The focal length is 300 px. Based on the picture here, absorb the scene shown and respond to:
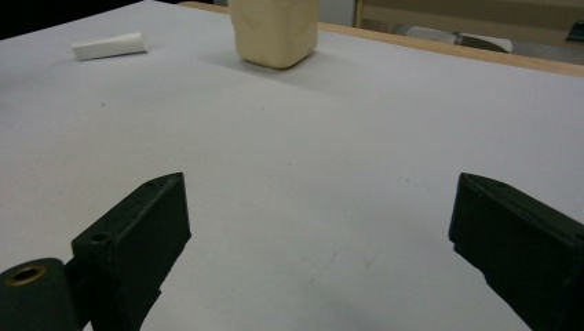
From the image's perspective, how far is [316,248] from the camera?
16.9 centimetres

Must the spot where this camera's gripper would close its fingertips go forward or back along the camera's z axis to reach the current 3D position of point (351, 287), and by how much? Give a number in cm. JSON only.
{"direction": "forward", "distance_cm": 3.9}

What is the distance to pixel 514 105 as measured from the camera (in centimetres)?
27.0

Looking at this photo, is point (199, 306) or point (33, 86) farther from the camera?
point (33, 86)

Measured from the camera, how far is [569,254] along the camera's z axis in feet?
0.199

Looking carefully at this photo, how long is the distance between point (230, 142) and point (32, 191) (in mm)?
145

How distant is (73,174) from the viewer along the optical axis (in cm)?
22.5

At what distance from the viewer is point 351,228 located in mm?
178

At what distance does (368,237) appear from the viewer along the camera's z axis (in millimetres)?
173

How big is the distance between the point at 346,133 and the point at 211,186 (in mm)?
117

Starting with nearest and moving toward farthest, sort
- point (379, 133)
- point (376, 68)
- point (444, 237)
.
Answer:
point (444, 237) < point (379, 133) < point (376, 68)

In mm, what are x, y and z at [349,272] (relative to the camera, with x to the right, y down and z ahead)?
(30, 56, 157)

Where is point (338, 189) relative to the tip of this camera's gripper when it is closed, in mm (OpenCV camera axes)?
(23, 10, 89)

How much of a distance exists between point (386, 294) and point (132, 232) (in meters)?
0.127

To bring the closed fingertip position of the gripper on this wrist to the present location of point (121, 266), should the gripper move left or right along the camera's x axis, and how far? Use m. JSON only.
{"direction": "left", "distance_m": 0.043}

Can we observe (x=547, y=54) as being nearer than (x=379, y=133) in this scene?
No

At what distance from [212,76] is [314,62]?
120mm

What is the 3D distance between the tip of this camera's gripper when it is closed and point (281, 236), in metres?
0.074

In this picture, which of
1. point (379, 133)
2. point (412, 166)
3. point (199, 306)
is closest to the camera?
point (199, 306)

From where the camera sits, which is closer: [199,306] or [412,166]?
[199,306]

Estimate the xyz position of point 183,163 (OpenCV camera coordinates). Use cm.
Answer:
(-8.2, -0.1, 22.9)

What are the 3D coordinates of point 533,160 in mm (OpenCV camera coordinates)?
(176, -3, 215)

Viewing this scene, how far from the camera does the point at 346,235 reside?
175 millimetres

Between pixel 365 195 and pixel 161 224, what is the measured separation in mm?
146

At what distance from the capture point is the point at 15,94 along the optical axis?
1.078ft

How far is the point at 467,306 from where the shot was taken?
0.464 ft

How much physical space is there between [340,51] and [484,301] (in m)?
0.316
